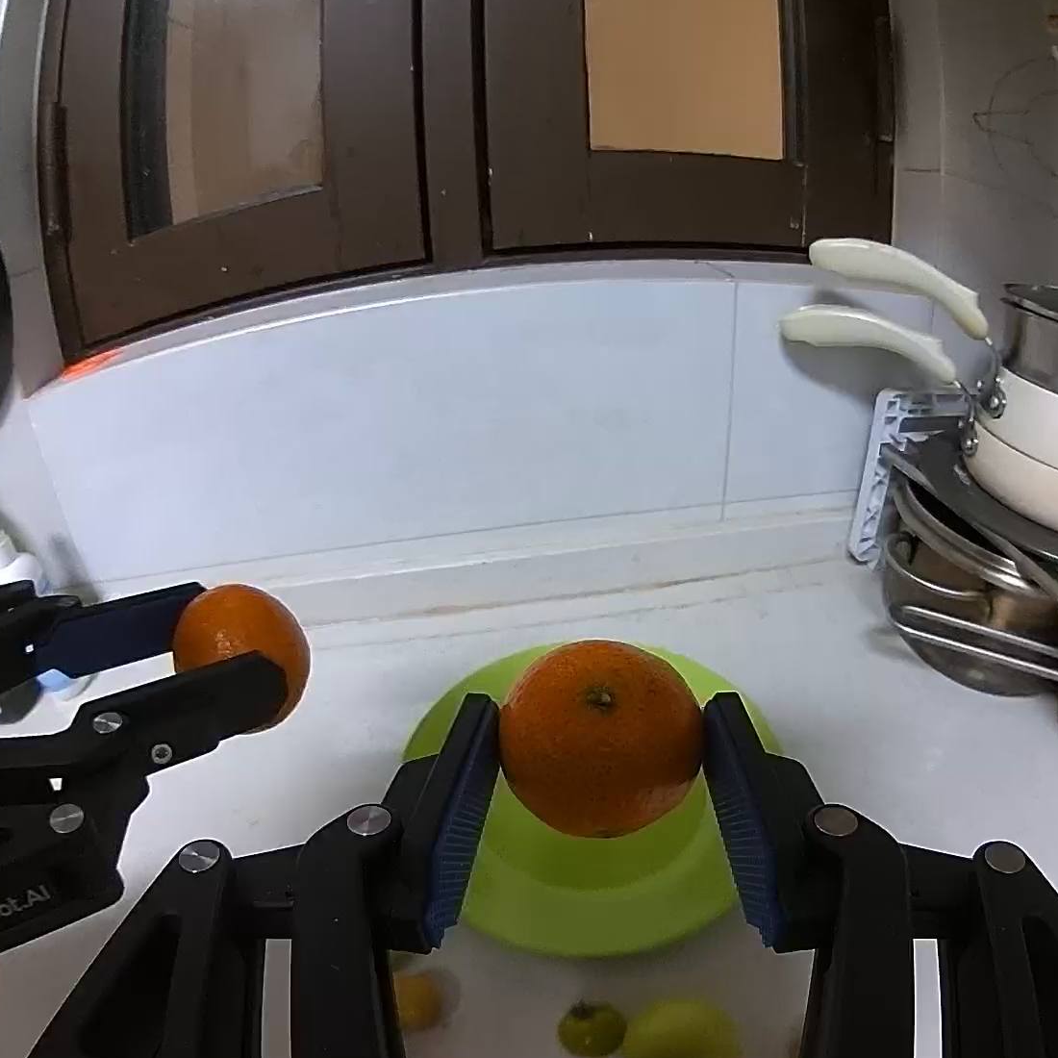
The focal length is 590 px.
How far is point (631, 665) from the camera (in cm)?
11.3
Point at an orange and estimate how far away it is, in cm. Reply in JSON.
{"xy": [600, 721], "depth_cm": 10.4}
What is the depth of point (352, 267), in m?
0.389
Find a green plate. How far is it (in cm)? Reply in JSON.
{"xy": [546, 891], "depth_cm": 26.4}
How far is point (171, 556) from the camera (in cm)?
41.0
